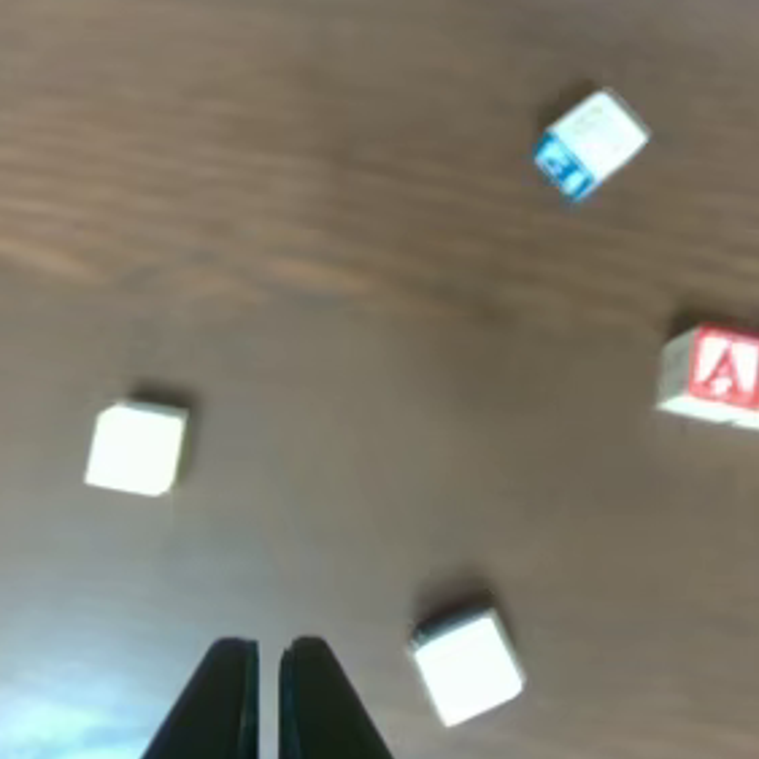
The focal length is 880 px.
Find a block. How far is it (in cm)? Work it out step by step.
Location: (595, 139)
Opposite edges: (567, 116), (613, 172)
Size in pixels = √((613 - 567)² + (172 - 116)²) = 72 px
Physical size ≈ 3.1 cm
Distance from the camera = focal length · physical size / size in pixels = 880 · 3.1 / 72 = 37.9 cm
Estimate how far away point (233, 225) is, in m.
0.40
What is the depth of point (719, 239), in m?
0.40
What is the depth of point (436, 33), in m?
0.41
